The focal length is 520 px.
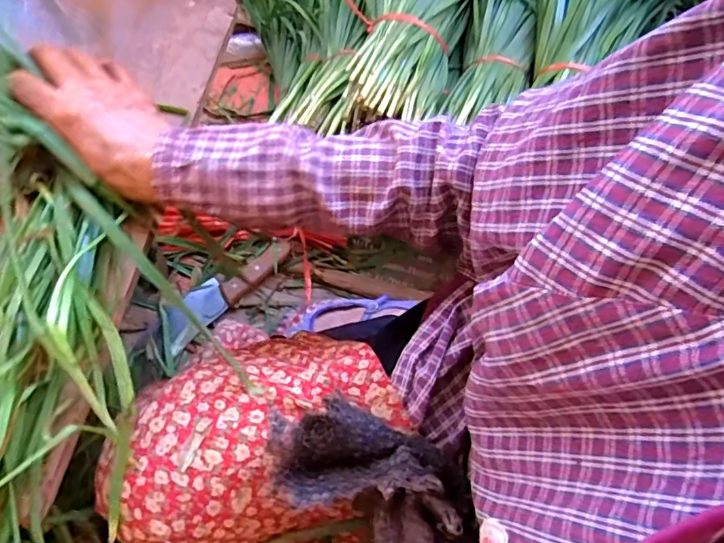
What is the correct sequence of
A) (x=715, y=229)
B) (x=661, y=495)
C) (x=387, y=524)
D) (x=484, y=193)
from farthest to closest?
(x=387, y=524)
(x=484, y=193)
(x=661, y=495)
(x=715, y=229)

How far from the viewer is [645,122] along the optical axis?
0.672 feet

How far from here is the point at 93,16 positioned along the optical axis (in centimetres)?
45.1

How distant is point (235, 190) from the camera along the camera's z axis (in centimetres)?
35.6

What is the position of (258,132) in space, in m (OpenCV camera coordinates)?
(-0.073, -0.098, 0.369)

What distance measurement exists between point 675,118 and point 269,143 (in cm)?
25.7

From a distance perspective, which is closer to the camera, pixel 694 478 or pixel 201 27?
pixel 694 478

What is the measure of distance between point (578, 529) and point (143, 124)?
0.36 meters

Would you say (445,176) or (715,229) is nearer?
(715,229)

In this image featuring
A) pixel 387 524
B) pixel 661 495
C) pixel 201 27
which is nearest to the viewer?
pixel 661 495

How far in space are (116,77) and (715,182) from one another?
38.9cm

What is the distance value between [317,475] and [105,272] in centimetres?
19.9

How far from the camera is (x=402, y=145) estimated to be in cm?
35.0

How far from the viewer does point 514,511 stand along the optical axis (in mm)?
253

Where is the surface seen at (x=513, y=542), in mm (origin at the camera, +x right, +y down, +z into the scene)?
(72, 129, 244)

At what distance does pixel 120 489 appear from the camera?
34.7 cm

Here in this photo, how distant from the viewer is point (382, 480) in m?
0.32

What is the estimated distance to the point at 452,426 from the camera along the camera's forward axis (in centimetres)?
39.0

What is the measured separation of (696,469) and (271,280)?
25.66 inches

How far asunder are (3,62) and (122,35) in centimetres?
11.5

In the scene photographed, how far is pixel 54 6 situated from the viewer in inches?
17.41

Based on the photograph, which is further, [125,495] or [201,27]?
[201,27]

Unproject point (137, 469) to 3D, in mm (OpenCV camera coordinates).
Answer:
(-148, 130, 347)
